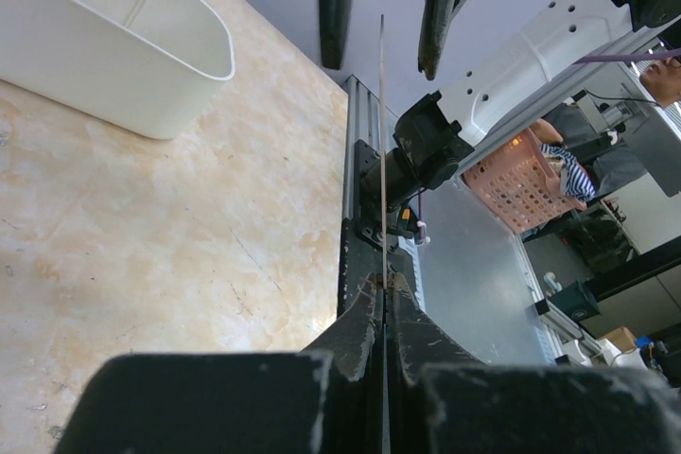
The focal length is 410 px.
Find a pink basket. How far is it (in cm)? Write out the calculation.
Location: (513, 180)
Endpoints: (494, 212), (552, 170)
Size in pixels = √((552 - 494)² + (212 - 170)²) = 72 px
True size ≈ 16.8 cm
Depth = focal length · true size / size in pixels = 410 · 16.8 / 72 = 95.7 cm
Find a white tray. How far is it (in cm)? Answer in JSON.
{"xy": [129, 59], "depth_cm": 26.0}
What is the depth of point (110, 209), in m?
0.267
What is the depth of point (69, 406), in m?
0.196
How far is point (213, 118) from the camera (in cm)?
39.8
